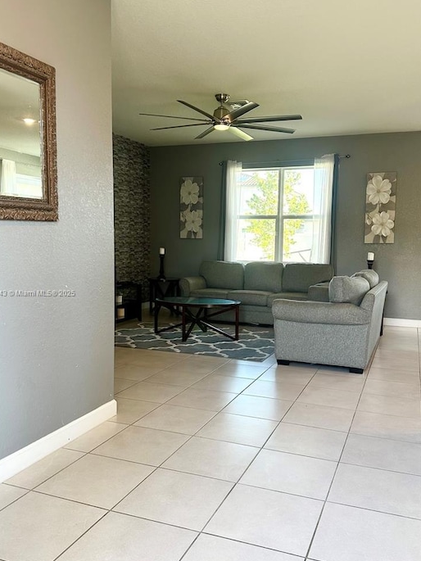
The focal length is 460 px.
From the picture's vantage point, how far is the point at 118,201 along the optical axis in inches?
280

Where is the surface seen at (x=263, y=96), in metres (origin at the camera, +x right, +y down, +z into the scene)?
(0.56, -1.94, 4.86)

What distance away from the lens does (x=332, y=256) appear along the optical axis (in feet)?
22.1

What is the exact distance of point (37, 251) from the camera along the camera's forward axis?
7.86 ft

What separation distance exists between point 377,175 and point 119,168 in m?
3.82

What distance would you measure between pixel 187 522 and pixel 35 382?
1.09 metres

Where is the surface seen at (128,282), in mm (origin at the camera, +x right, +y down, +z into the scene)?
(-1235, 40, 6957)

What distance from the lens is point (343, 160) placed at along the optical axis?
262 inches

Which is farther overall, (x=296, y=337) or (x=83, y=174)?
(x=296, y=337)

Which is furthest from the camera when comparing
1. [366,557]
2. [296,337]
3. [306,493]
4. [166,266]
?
[166,266]

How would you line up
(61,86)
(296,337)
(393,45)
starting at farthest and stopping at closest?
(296,337) → (393,45) → (61,86)

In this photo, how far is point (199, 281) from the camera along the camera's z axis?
6942mm

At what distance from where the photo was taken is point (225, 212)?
7292 millimetres

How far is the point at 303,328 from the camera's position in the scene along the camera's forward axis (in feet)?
13.8

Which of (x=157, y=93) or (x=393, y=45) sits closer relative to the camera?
(x=393, y=45)

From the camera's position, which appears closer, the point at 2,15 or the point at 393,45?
the point at 2,15

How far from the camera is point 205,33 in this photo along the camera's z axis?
11.2 feet

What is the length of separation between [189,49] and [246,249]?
3.97 meters

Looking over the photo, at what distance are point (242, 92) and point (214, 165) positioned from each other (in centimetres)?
270

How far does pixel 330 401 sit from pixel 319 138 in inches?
182

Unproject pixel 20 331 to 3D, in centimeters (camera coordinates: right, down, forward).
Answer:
(-95, 26, 233)

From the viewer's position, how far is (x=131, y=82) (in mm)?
4537

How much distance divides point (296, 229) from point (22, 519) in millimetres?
5808
